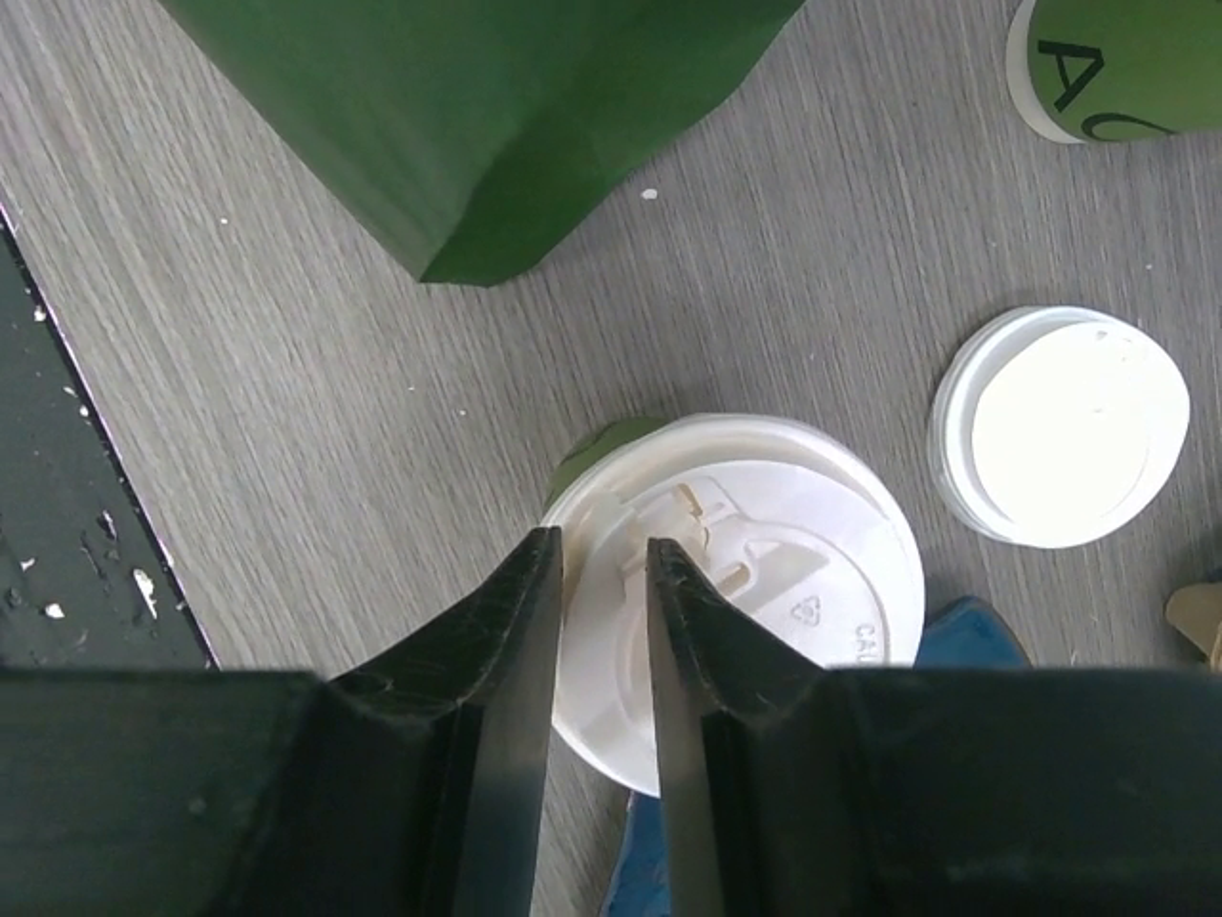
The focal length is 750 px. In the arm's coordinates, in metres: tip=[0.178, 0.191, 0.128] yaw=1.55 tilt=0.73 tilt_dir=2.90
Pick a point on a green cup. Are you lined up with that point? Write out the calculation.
Green cup: at (1104, 71)
Where the gripper would land if lowered vertically: (597, 544)
Gap right in the picture ≈ 0.167 m
Gap up in the picture ≈ 0.121 m
Picture right, in the arm's axes = (cos(yaw), sin(yaw)) = (cos(1.55), sin(1.55)) = (0.021, 1.000)
Picture up, in the arm's axes = (-sin(yaw), cos(yaw)) = (-1.000, 0.021)
Move = gap right · picture right + gap up · picture up = 0.167 · (0.021, 1.000) + 0.121 · (-1.000, 0.021) = (-0.117, 0.170) m
Target = tip + move = (0.178, 0.191) + (-0.117, 0.170) = (0.061, 0.361) m
Distance to move = √((-0.117)² + 0.170²) = 0.206 m
Lined up (within 0.02 m)? 0.206 ≥ 0.02, so no
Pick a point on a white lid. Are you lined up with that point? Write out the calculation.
White lid: at (1058, 428)
Where the gripper would land if lowered vertically: (597, 544)
Gap right in the picture ≈ 0.182 m
Gap up in the picture ≈ 0.010 m
Picture right, in the arm's axes = (cos(yaw), sin(yaw)) = (cos(1.55), sin(1.55)) = (0.021, 1.000)
Picture up, in the arm's axes = (-sin(yaw), cos(yaw)) = (-1.000, 0.021)
Move = gap right · picture right + gap up · picture up = 0.182 · (0.021, 1.000) + 0.010 · (-1.000, 0.021) = (-0.006, 0.182) m
Target = tip + move = (0.178, 0.191) + (-0.006, 0.182) = (0.172, 0.373) m
Distance to move = √((-0.006)² + 0.182²) = 0.182 m
Lined up (within 0.02 m)? 0.182 ≥ 0.02, so no
